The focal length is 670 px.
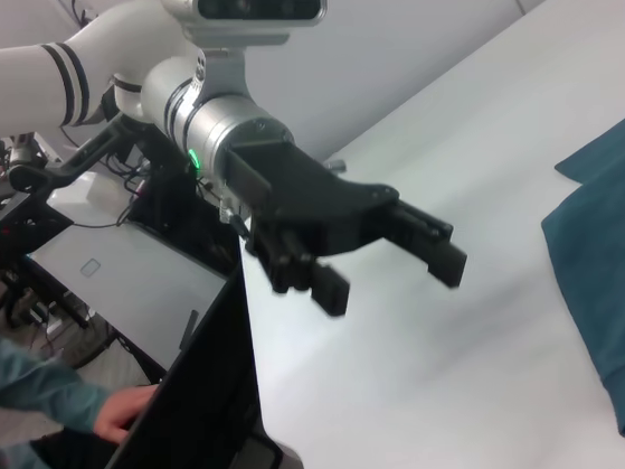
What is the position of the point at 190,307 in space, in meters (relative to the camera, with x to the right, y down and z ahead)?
(-0.388, 0.232, 2.169)

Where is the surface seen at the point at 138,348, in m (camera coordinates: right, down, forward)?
(-0.574, 0.375, 2.250)

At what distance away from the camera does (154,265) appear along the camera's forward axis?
2.093m

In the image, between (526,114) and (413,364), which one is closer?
(413,364)

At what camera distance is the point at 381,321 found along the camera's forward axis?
46.7cm

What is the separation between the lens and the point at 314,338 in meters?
0.504

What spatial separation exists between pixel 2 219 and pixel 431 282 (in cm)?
176.1

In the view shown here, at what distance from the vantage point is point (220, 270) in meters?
2.061

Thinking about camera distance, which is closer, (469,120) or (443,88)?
(469,120)

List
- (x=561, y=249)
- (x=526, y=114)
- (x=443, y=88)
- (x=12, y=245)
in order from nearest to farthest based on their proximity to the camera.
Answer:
(x=561, y=249)
(x=526, y=114)
(x=443, y=88)
(x=12, y=245)

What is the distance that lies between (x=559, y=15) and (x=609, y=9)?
72 mm

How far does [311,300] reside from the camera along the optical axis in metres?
0.553

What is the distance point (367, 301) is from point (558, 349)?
0.173 m

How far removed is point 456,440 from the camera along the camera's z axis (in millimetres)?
345

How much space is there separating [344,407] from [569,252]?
0.536ft

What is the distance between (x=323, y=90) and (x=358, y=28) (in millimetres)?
81

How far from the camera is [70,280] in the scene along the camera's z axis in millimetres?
2067

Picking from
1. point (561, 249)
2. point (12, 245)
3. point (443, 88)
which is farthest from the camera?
point (12, 245)

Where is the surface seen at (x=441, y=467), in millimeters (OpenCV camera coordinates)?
(64, 115, 339)

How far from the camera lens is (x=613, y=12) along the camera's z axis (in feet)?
2.037

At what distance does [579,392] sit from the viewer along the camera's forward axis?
32.2 centimetres

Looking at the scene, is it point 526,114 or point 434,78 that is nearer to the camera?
point 526,114

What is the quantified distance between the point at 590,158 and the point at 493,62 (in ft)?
0.943
